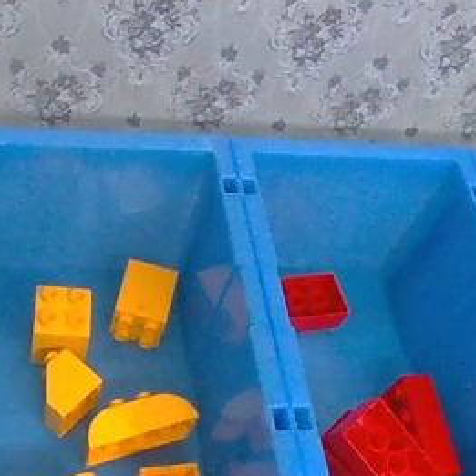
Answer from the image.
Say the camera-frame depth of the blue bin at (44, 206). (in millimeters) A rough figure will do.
~417 mm.
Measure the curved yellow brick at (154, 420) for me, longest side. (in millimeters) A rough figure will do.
~62 mm.
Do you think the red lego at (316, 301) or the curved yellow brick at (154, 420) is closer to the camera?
The curved yellow brick.
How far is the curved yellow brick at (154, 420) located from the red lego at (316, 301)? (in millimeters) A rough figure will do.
~146 mm.
